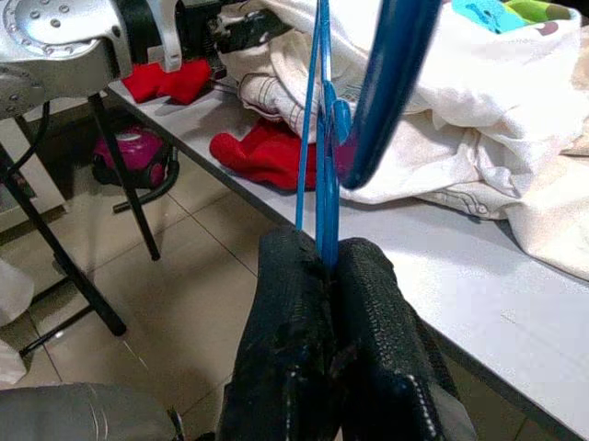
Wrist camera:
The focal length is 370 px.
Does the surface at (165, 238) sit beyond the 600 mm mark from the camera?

yes

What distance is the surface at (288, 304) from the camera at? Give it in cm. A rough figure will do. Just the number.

6

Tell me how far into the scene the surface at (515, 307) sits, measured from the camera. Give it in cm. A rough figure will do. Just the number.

25

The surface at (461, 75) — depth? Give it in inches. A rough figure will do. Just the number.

11

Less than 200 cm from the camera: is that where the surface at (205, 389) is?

yes

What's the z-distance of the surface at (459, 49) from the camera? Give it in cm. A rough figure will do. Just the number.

31

